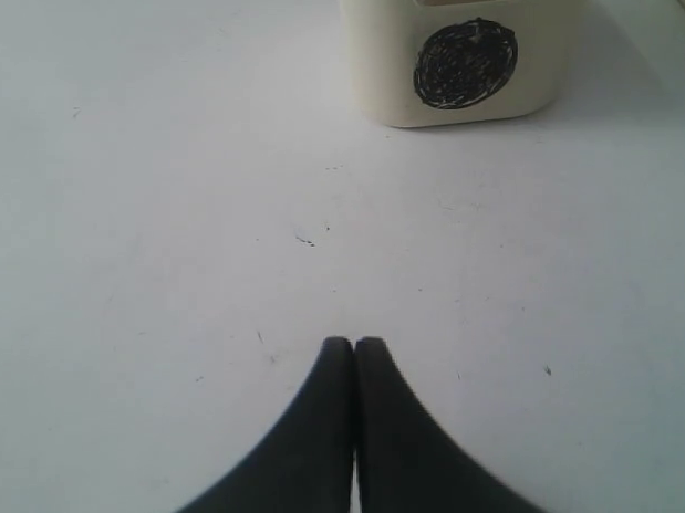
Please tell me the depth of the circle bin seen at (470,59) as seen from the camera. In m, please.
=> 0.343 m
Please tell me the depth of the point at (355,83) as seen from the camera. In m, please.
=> 0.397 m
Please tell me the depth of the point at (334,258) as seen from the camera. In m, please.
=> 0.311 m
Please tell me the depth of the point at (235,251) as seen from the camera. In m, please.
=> 0.320 m
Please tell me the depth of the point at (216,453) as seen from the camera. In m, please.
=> 0.236 m
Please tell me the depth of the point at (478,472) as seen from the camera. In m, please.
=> 0.071 m
